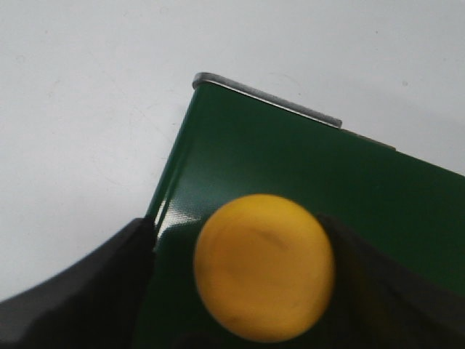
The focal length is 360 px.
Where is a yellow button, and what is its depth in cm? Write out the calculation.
Location: (264, 259)
Edges: (194, 268), (334, 268)
Size in pixels = 334 − 194 = 140 px
True size ≈ 4.3 cm
Depth = focal length × true size / size in pixels = 360 × 4.3 / 140 = 11.1 cm
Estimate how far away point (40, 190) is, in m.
0.228
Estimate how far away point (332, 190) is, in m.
0.181
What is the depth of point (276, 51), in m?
0.273
